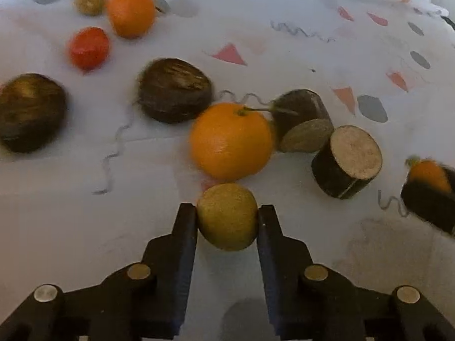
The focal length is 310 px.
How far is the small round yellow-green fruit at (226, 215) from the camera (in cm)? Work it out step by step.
Real size ≈ 2.7 cm
Edge pixels: (226, 183), (226, 250)
Size in pixels = 250 - 183 = 67 px
Depth = focal length · real size / size in pixels = 310 · 2.7 / 67 = 12.5 cm
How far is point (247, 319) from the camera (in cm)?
11.2
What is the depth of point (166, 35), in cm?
22.6
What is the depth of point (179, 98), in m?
0.163
